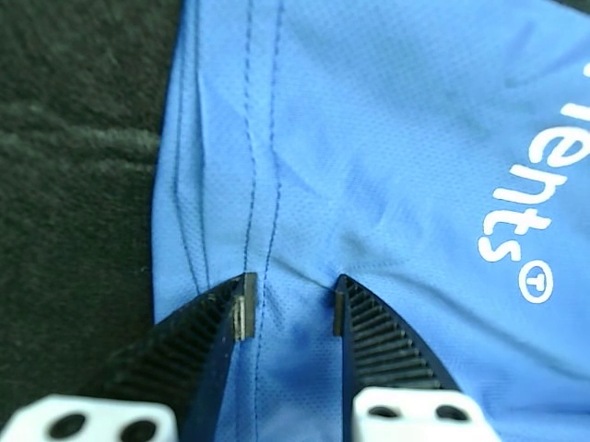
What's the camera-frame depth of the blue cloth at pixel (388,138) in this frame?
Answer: 124 mm.
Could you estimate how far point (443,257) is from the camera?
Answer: 140 mm.
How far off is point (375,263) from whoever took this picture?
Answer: 136 mm.
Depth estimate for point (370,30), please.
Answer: 109 mm.
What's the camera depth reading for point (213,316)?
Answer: 107 mm.
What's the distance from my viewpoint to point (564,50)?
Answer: 117 mm.
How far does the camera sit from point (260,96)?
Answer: 113 mm.
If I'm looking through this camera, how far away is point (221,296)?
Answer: 115 mm.
